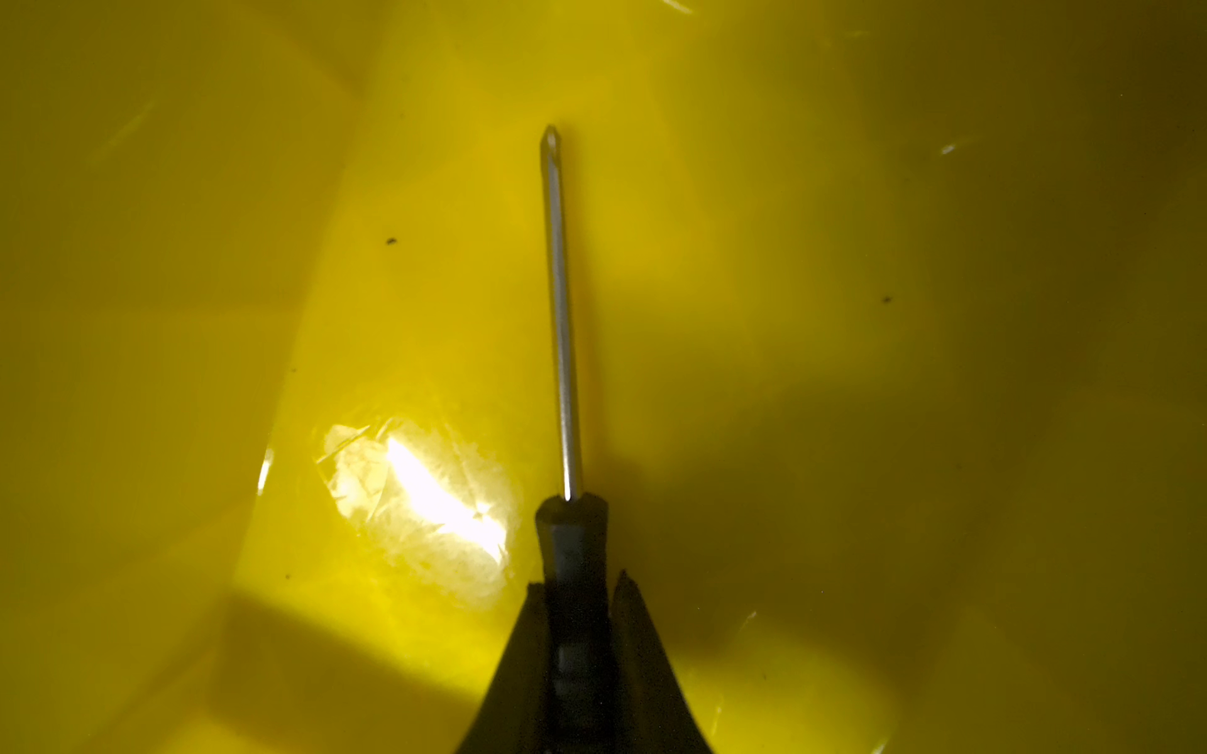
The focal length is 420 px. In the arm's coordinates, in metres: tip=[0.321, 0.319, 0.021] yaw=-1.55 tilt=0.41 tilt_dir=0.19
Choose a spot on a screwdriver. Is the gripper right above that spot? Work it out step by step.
Screwdriver: at (573, 536)
Where the gripper would land: (594, 615)
Offset right in the picture ≈ -0.004 m
Offset up in the picture ≈ 0.022 m
Picture right, in the arm's axes = (cos(yaw), sin(yaw)) = (cos(-1.55), sin(-1.55)) = (0.021, -1.000)
Picture up, in the arm's axes = (-sin(yaw), cos(yaw)) = (1.000, 0.021)
Move = offset right × picture right + offset up × picture up = -0.004 × (0.021, -1.000) + 0.022 × (1.000, 0.021) = (0.022, 0.004) m
Target = tip + move = (0.321, 0.319) + (0.022, 0.004) = (0.343, 0.323) m
Distance to move = √(0.022² + 0.004²) = 0.022 m
Lined up (within 0.02 m)? 0.022 ≥ 0.02, so no
